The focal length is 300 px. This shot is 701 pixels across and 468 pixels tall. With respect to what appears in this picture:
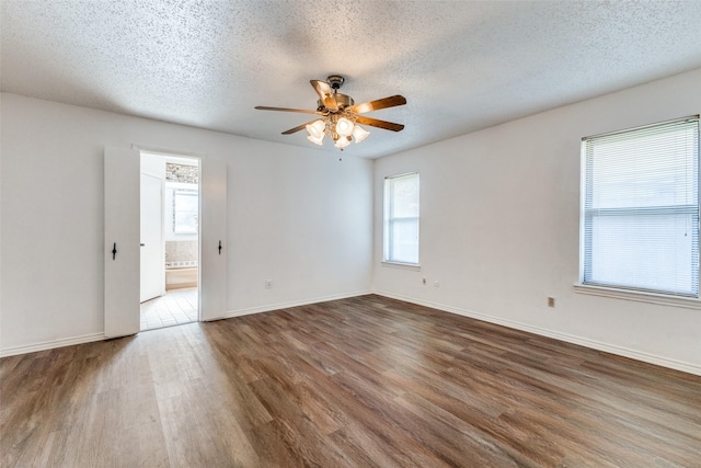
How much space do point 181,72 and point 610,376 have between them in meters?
4.48

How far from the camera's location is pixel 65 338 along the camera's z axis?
10.5ft

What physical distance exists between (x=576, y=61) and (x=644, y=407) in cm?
264

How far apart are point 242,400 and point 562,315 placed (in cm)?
338

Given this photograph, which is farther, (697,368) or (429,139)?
(429,139)

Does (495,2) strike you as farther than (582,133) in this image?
No

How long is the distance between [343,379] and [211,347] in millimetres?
1531

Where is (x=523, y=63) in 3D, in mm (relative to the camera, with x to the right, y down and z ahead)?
(1418, -1404, 2439)

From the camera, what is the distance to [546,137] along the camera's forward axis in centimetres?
343

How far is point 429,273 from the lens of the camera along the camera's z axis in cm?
476

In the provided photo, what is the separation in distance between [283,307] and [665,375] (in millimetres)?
4304

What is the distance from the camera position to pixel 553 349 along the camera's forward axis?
3.07m

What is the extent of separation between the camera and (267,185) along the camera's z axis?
457 centimetres

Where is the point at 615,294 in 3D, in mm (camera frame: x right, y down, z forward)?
(2626, 598, 2947)

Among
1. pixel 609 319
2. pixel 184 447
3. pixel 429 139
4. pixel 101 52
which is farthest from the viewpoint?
pixel 429 139

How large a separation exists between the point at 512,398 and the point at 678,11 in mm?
2767

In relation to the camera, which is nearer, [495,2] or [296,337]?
[495,2]

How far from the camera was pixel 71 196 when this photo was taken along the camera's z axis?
3234 mm

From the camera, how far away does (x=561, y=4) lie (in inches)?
71.7

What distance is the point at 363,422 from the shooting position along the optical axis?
191 centimetres

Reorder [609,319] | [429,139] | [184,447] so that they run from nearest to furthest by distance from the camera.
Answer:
[184,447] → [609,319] → [429,139]

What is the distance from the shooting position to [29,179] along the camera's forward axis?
305cm

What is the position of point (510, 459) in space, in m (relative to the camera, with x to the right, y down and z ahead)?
(0.86, 1.22, 1.60)
